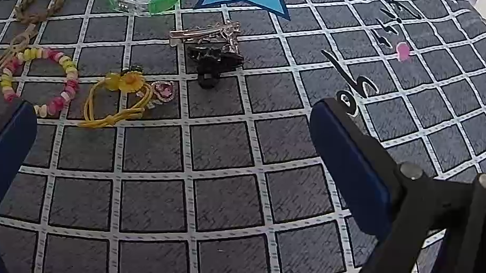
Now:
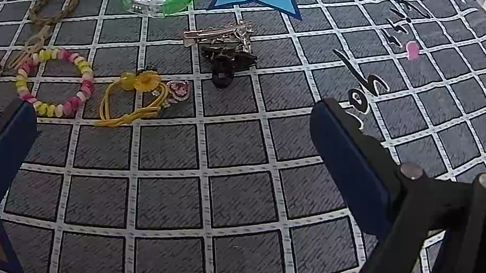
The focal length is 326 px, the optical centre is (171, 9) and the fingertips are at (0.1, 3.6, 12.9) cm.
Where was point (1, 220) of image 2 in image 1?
out of view
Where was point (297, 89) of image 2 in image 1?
[284, 90]
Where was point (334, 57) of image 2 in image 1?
[322, 58]
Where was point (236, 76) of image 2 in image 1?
[223, 76]
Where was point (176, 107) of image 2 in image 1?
[160, 108]
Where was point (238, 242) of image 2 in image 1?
[223, 246]
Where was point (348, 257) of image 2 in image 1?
[336, 262]
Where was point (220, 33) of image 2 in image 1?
[206, 32]
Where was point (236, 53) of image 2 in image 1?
[223, 53]
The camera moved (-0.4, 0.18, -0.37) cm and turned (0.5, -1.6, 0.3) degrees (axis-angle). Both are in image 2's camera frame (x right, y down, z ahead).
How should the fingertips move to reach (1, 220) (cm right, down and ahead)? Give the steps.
In image 1: out of view, so can't triangulate
Depth ≈ 15.0 cm
Right of the camera ≈ -10.6 cm
Down from the camera ≈ 13.1 cm
From the fingertips = (right, down, depth) - fingertips = (-10.6, 13.1, 15.0) - (0.1, 3.6, 12.9) = (-10.7, 9.5, 2.1) cm
Between the fingers? no
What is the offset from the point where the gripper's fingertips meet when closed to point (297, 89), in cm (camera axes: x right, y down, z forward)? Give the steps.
In image 1: (284, 90)
Lens distortion: too large to triangulate
Depth ≈ 22.0 cm
Right of the camera ≈ 9.2 cm
Down from the camera ≈ 5.8 cm
From the fingertips = (right, down, depth) - fingertips = (9.2, 5.8, 22.0) - (0.1, 3.6, 12.9) = (9.1, 2.2, 9.1) cm
Between the fingers? no
